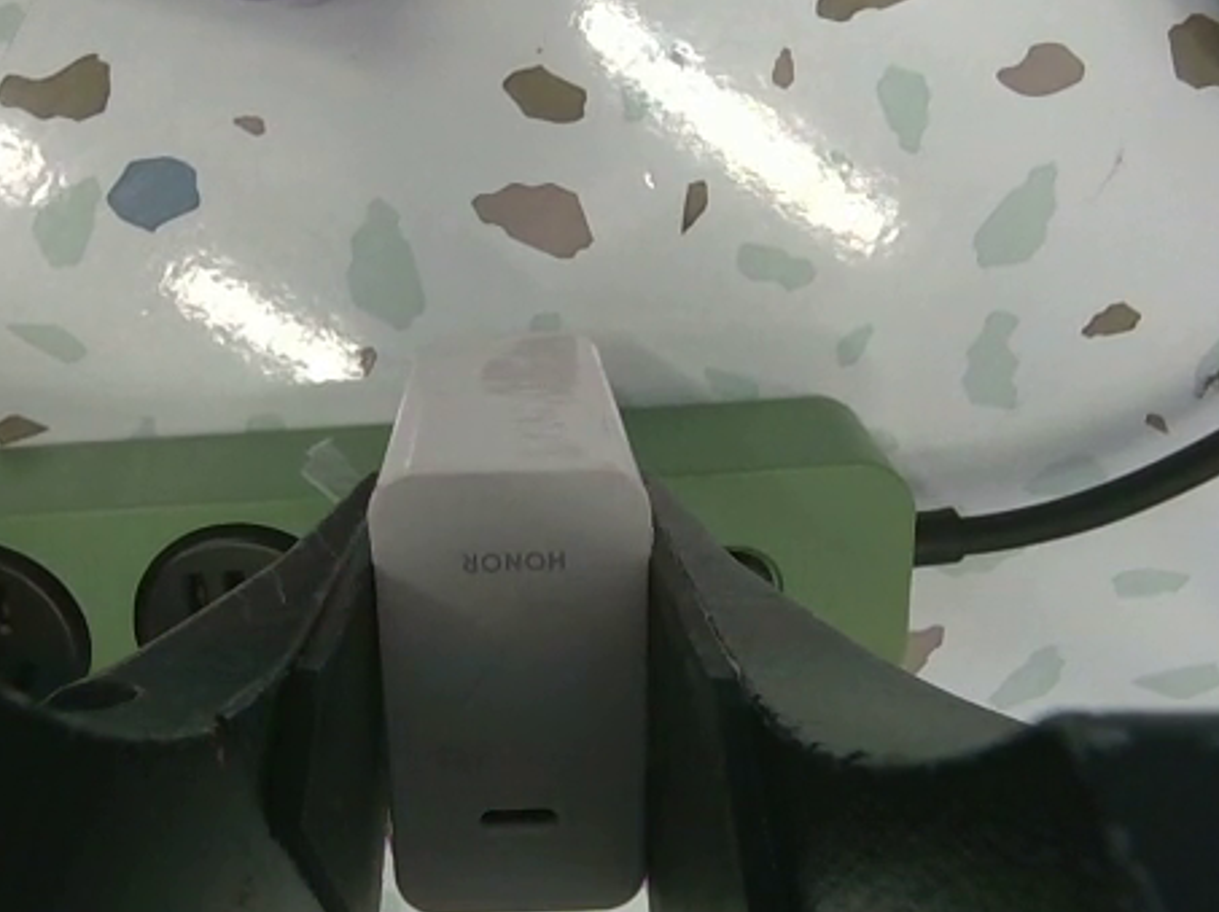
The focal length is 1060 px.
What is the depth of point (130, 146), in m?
0.177
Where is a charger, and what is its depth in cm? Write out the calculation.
Pixel: (515, 625)
Edge pixels: (381, 630), (648, 620)
Apparent size = sqrt((648 - 381)^2 + (630 - 620)^2) = 267 px
Physical size ≈ 2.8 cm
Depth = focal length * physical size / apparent size = 1060 * 2.8 / 267 = 11.1 cm
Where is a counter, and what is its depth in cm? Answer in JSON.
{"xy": [851, 114], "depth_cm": 17.8}
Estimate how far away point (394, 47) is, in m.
0.173
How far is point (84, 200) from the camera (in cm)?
18.0
